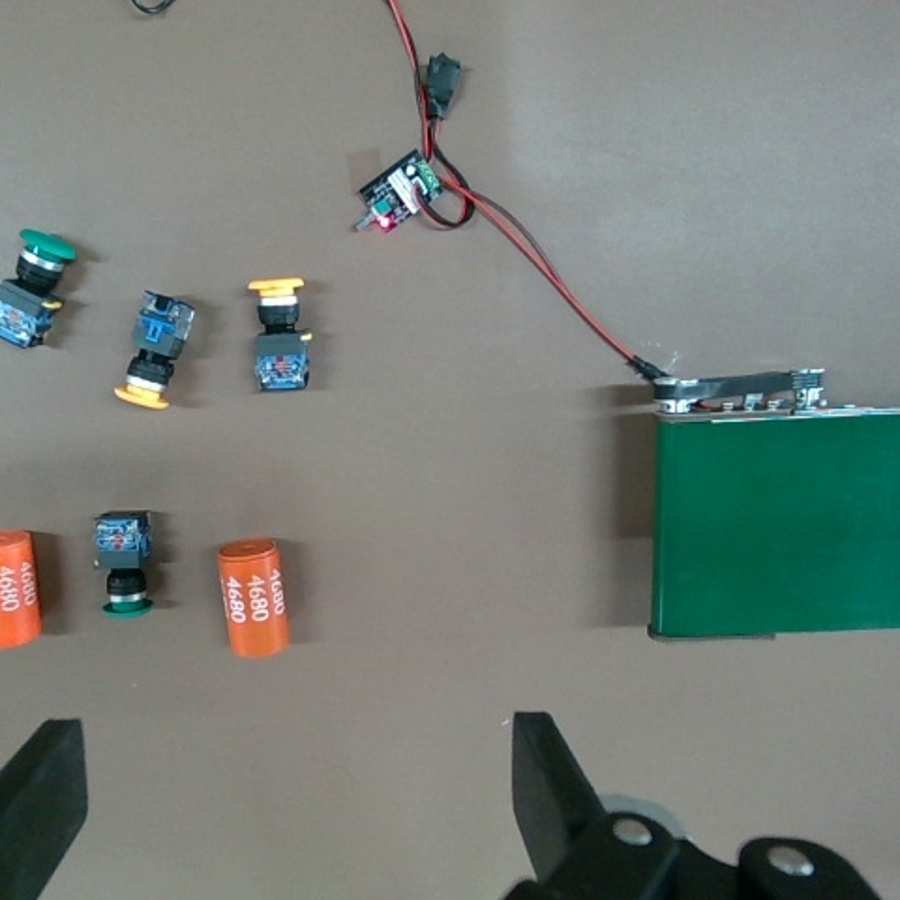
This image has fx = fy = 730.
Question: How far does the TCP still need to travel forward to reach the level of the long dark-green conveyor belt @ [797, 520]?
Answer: 31.3cm.

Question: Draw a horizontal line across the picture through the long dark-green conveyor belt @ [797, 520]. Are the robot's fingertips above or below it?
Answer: Below.

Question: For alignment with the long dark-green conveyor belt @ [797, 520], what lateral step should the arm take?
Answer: Right 30.6cm.

